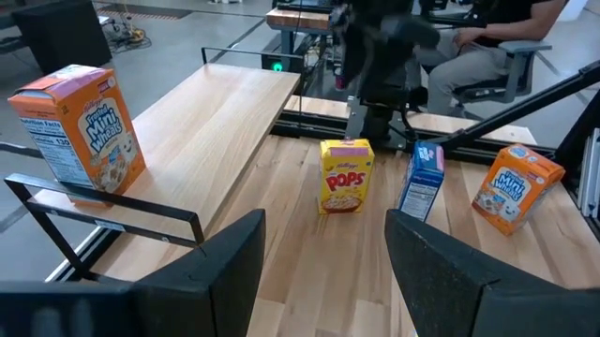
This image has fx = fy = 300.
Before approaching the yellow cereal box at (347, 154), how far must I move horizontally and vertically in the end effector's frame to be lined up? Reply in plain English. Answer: Shift 5.3 cm to the right and 7.0 cm down.
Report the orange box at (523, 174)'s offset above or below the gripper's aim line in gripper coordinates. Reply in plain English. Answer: The TCP, moving up or down in the gripper's frame to center on the orange box at (523, 174), needs to go 9.6 cm down.
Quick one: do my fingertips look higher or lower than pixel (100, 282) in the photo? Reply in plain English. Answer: In the photo, the fingertips appear higher than pixel (100, 282).
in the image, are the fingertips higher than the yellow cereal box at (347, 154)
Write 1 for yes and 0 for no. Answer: 0.
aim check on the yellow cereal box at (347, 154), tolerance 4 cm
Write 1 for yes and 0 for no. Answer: 0
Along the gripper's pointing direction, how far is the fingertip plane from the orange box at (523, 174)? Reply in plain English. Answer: About 30.8 cm along the axis.
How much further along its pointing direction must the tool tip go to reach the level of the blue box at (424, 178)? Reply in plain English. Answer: 28.7 cm ahead.
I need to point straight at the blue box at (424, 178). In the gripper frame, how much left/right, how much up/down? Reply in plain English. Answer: To line the gripper up with the blue box at (424, 178) in its own frame, it should move 15.4 cm to the right and 9.4 cm down.
